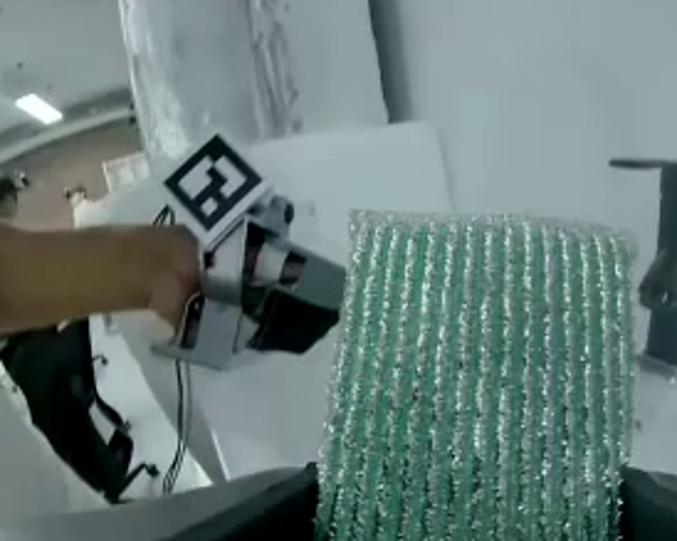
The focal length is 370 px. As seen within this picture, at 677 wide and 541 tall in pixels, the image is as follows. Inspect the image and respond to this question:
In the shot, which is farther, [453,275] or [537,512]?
[453,275]

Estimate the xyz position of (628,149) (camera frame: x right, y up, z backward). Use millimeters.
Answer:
(298, 138, -308)

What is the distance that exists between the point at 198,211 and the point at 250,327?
91mm

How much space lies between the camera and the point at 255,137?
53.5 centimetres

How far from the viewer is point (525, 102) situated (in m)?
0.418

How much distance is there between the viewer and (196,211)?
26.2cm

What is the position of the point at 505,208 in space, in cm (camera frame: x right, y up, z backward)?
(23.6, 9.3, -49.9)

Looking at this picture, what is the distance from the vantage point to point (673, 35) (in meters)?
0.228

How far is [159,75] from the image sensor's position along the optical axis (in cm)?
48.0

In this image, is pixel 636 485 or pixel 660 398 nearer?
pixel 636 485

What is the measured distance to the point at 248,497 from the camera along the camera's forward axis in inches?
2.72

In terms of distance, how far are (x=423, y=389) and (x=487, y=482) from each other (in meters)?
0.026

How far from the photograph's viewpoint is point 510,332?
0.080m

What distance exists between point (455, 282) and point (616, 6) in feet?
1.369

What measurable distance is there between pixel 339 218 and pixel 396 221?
444mm

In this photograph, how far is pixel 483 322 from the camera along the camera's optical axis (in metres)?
0.083

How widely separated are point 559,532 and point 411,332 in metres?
0.057

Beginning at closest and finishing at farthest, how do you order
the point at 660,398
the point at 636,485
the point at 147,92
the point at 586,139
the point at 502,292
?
the point at 636,485 < the point at 502,292 < the point at 660,398 < the point at 586,139 < the point at 147,92

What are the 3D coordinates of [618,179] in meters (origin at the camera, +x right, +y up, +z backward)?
(0.301, 0.109, -0.328)

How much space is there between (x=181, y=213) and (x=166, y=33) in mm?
364

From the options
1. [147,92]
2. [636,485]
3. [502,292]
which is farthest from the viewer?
[147,92]

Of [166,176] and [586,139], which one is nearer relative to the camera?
[166,176]

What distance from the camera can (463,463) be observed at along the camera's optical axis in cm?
7.2
